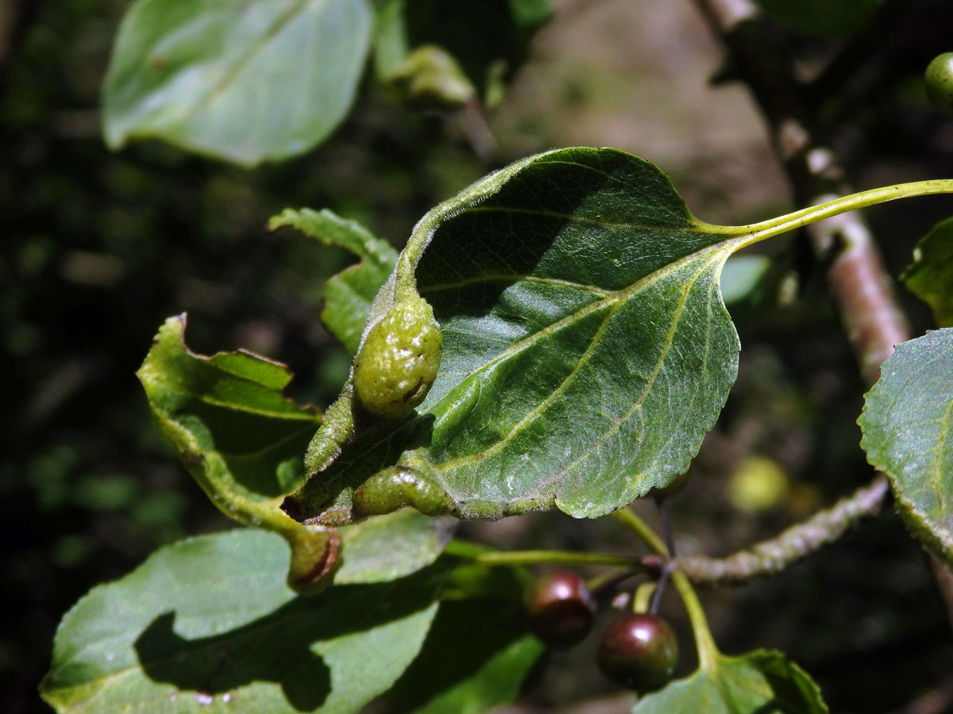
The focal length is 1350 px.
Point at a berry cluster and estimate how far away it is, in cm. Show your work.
Location: (620, 639)
Endpoints: (530, 591), (673, 671)
Span in pixels = sqrt((673 - 530)^2 + (671 - 591)^2) = 164 px
Physical span: about 2.0 cm
Distance from the camera = focal length * physical span / span in pixels = 1350 * 2.0 / 164 = 16.5 cm
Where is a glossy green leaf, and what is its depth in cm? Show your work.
Location: (549, 347)
Endpoints: (329, 522), (687, 209)
Span in pixels = sqrt((687 - 329)^2 + (522 - 209)^2) = 476 px
Physical span: about 4.7 cm
Distance from the camera = focal length * physical span / span in pixels = 1350 * 4.7 / 476 = 13.3 cm
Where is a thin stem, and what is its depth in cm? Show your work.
Location: (788, 539)
Endpoints: (695, 581), (885, 496)
Span in pixels = sqrt((885 - 695)^2 + (581 - 496)^2) = 208 px
Physical span: about 2.6 cm
Distance from the camera = focal length * physical span / span in pixels = 1350 * 2.6 / 208 = 16.9 cm
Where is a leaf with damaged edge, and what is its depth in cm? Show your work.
Location: (237, 439)
Endpoints: (161, 327), (327, 572)
Span in pixels = sqrt((327 - 161)^2 + (572 - 327)^2) = 296 px
Physical span: about 3.0 cm
Distance from the camera = focal length * physical span / span in pixels = 1350 * 3.0 / 296 = 13.7 cm
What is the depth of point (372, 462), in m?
0.125
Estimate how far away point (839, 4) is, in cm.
18.0
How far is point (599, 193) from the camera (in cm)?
13.3
